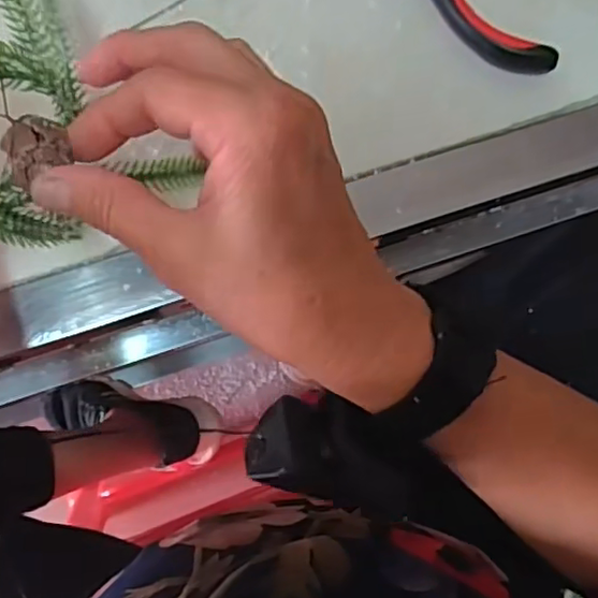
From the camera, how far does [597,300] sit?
521 millimetres

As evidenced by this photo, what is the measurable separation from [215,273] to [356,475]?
0.290 feet

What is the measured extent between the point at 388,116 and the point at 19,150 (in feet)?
0.56

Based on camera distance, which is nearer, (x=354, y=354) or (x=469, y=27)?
(x=354, y=354)

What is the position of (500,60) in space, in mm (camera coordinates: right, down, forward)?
(95, -111, 328)

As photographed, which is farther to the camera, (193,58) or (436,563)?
(436,563)

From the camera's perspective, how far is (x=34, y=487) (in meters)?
0.62

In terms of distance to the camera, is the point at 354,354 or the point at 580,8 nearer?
the point at 354,354

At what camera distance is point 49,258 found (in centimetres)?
29.4

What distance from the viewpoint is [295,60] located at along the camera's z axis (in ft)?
1.04

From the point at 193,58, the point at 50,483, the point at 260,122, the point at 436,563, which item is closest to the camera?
the point at 260,122

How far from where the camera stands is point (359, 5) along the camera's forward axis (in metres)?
0.33

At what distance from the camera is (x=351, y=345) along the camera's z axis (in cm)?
21.3

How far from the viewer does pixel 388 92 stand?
32.2 centimetres

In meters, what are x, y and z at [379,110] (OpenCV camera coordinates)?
(0.037, -0.088, 0.321)

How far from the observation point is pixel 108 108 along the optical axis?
0.23 meters

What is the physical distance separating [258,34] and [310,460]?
19.9 centimetres

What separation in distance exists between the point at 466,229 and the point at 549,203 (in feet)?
0.23

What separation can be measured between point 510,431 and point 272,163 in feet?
0.42

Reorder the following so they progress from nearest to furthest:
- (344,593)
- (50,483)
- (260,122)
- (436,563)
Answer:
(260,122)
(344,593)
(436,563)
(50,483)

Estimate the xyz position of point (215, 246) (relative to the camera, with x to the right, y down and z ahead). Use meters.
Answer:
(-0.026, -0.016, 0.207)

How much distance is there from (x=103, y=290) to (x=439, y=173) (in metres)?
0.17

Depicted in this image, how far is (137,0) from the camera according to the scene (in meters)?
0.31
